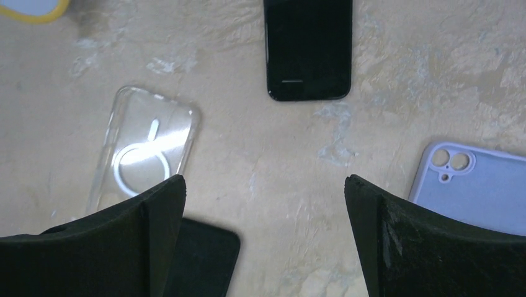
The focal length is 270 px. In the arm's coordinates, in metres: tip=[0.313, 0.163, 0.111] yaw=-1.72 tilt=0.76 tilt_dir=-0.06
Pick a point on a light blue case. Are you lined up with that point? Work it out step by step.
Light blue case: at (476, 194)
Where the gripper would land, going straight down: (275, 154)
Error right in the image ≈ 0.181 m
Error up in the image ≈ -0.036 m
Image right, in the arm's axes = (cos(yaw), sin(yaw)) = (cos(-1.72), sin(-1.72)) = (-0.149, -0.989)
Image up, in the arm's axes = (-sin(yaw), cos(yaw)) = (0.989, -0.149)
Move = error right × image right + error up × image up = 0.181 × (-0.149, -0.989) + (-0.036) × (0.989, -0.149) = (-0.063, -0.174) m
Target = tip + move = (0.313, 0.163) + (-0.063, -0.174) = (0.250, -0.011) m
Distance to move = √((-0.063)² + (-0.174)²) = 0.185 m
Lined up (within 0.02 m)? 0.185 ≥ 0.02, so no
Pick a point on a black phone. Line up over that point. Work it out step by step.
Black phone: at (307, 24)
Where the gripper would land, going straight down: (275, 154)
Error right in the image ≈ 0.027 m
Error up in the image ≈ 0.109 m
Image right, in the arm's axes = (cos(yaw), sin(yaw)) = (cos(-1.72), sin(-1.72)) = (-0.149, -0.989)
Image up, in the arm's axes = (-sin(yaw), cos(yaw)) = (0.989, -0.149)
Move = error right × image right + error up × image up = 0.027 × (-0.149, -0.989) + 0.109 × (0.989, -0.149) = (0.104, -0.043) m
Target = tip + move = (0.313, 0.163) + (0.104, -0.043) = (0.417, 0.120) m
Distance to move = √(0.104² + (-0.043)²) = 0.113 m
Lined up to begin with (within 0.02 m)? 0.113 ≥ 0.02, so no
